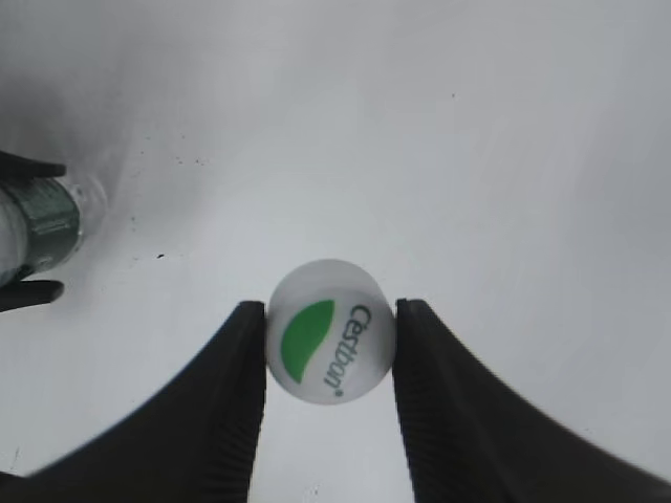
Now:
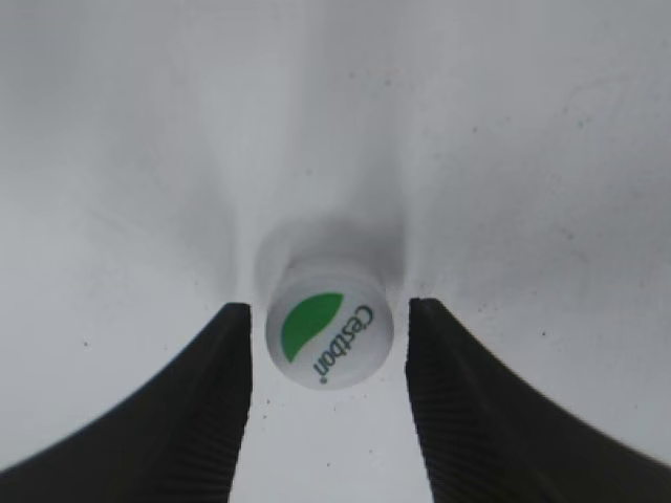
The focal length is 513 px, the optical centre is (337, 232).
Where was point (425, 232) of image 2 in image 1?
[457, 196]
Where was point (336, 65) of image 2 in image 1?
[423, 129]
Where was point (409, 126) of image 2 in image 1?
[451, 152]
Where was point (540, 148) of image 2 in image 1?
[502, 161]
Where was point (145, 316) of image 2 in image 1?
[337, 232]
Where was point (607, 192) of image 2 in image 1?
[531, 180]
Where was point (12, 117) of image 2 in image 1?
[300, 147]
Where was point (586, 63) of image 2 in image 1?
[518, 129]
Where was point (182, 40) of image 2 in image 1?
[367, 120]
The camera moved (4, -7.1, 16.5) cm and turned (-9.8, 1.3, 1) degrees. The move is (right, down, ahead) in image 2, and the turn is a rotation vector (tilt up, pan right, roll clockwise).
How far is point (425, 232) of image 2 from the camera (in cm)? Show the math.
Match in image 1: (457, 196)
Lens distortion: small
With the camera's turn undone = (457, 196) rotated by (9.8, -1.3, -1) degrees = (446, 104)
Disparity in y = 104 − 232 = -128 px
Pixels from centre = 104 − 232 = -128 px
Depth = (focal length × move down − pixels from centre × move ahead) ÷ disparity = (513 × (-7.1) − (-128) × 16.5) ÷ (-128) = (-3642.3 − (-2112)) ÷ (-128) = -1530.3 ÷ (-128) = 12.0 cm
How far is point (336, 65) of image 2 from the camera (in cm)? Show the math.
Match in image 1: (423, 129)
Lens distortion: small
With the camera's turn undone = (423, 129) rotated by (9.8, -1.3, -1) degrees = (412, 33)
Disparity in x = 412 − 336 = 76 px
Pixels from centre = 412 − 337 = 75 px
Depth = (focal length × move right − pixels from centre × move ahead) ÷ disparity = (513 × 4 − 75 × 16.5) ÷ 76 = (2052 − 1237.5) ÷ 76 = 814.5 ÷ 76 = 10.7 cm
